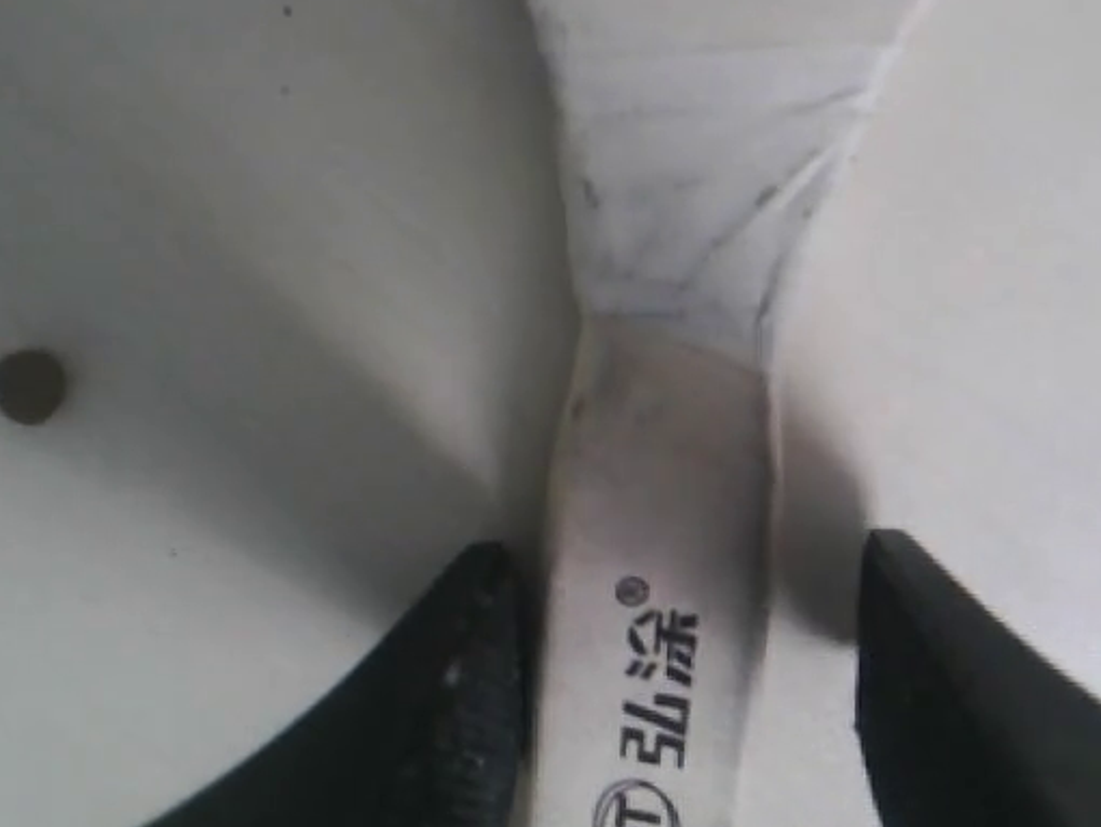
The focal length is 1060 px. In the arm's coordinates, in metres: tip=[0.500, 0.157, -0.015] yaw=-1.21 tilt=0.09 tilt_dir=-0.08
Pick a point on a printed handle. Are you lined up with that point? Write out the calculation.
Printed handle: pixel (663, 579)
Where the gripper would land: (682, 619)
Error right in the picture ≈ -0.002 m
Error up in the picture ≈ 0.008 m
Picture right, in the arm's axes = (cos(yaw), sin(yaw)) = (cos(-1.21), sin(-1.21)) = (0.353, -0.936)
Picture up, in the arm's axes = (-sin(yaw), cos(yaw)) = (0.936, 0.353)
Move = error right × picture right + error up × picture up = -0.002 × (0.353, -0.936) + 0.008 × (0.936, 0.353) = (0.007, 0.005) m
Target = tip + move = (0.500, 0.157) + (0.007, 0.005) = (0.507, 0.162) m
Length of the move = √(0.007² + 0.005²) = 0.009 m
Lined up (within 0.02 m)? 0.009 < 0.02, so yes
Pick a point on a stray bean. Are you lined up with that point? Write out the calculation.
Stray bean: pixel (29, 387)
Where the gripper would land: (682, 619)
Error right in the picture ≈ -0.068 m
Error up in the picture ≈ 0.026 m
Picture right, in the arm's axes = (cos(yaw), sin(yaw)) = (cos(-1.21), sin(-1.21)) = (0.353, -0.936)
Picture up, in the arm's axes = (-sin(yaw), cos(yaw)) = (0.936, 0.353)
Move = error right × picture right + error up × picture up = -0.068 × (0.353, -0.936) + 0.026 × (0.936, 0.353) = (0.000, 0.073) m
Target = tip + move = (0.500, 0.157) + (0.000, 0.073) = (0.500, 0.230) m
Length of the move = √(0.000² + 0.073²) = 0.073 m
Lined up (within 0.02 m)? 0.073 ≥ 0.02, so no
